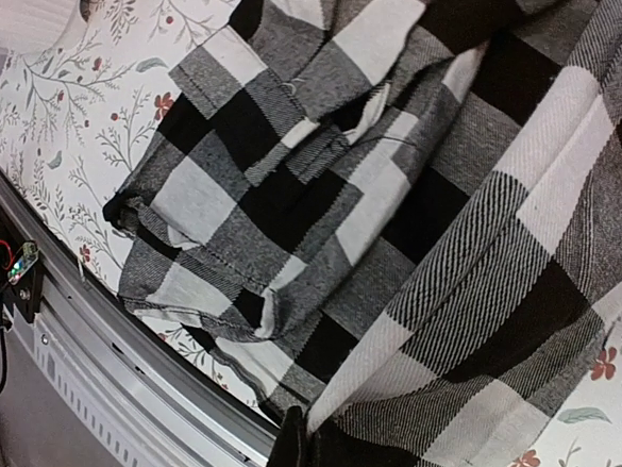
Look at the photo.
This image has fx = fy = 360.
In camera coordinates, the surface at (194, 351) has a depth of 20 centimetres.
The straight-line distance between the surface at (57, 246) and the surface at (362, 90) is 27 centimetres.
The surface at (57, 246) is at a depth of 26 centimetres.
